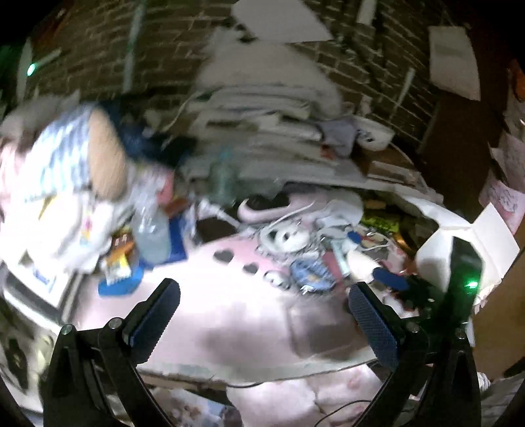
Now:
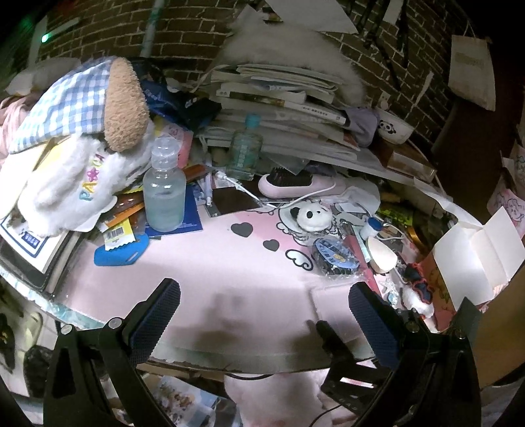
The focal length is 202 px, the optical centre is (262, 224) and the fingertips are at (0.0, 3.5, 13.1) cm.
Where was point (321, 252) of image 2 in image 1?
[296, 274]
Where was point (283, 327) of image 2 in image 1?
[266, 342]
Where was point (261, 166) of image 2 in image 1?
[242, 191]
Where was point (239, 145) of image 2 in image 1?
[217, 176]
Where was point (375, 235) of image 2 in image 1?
[356, 247]
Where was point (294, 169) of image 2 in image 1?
[272, 191]
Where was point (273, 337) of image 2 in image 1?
[258, 351]
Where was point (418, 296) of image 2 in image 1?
[400, 304]
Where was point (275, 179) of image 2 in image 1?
[253, 204]
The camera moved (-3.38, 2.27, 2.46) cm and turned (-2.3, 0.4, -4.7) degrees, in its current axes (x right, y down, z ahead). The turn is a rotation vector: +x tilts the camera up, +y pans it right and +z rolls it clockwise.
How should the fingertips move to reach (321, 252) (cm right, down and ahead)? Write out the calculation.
Same point in image 1: (296, 274)
Lens distortion: small
Corrected for the turn = (296, 274) rotated by (2.3, -0.4, 4.7) degrees = (290, 268)
Shift in x = 290 - 321 = -31 px
Pixels from centre = 290 - 262 = 28 px
Depth = (focal length * move right - pixels from centre * move ahead) / shift = (202 * (-3.38) - 28 * 2.46) / (-31) = (-682.76 - 68.88) / (-31) = -751.64 / (-31) = 24.2 cm
Right of the camera ≈ 7.3 cm
Down from the camera ≈ 3.5 cm
From the fingertips = (right, down, depth) - fingertips = (7.3, 3.5, 24.2) - (0.0, 3.5, 13.1) = (7.3, 0.0, 11.1) cm
Would the fingertips close on that exact spot? no
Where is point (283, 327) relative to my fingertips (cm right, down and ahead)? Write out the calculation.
Same point in image 1: (266, 342)
Lens distortion: too large to triangulate
Estimated depth ≈ 18.5 cm
Right of the camera ≈ 2.1 cm
Down from the camera ≈ 10.5 cm
From the fingertips = (right, down, depth) - fingertips = (2.1, 10.5, 18.5) - (0.0, 3.5, 13.1) = (2.1, 7.0, 5.4) cm
Would the fingertips close on that exact spot? no
